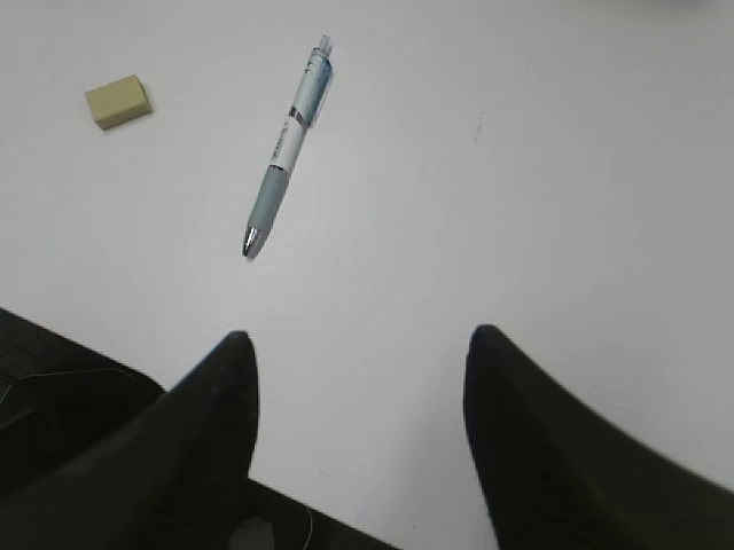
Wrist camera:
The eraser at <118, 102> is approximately 2.3 cm in width.
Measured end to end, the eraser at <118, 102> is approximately 3.4 cm.
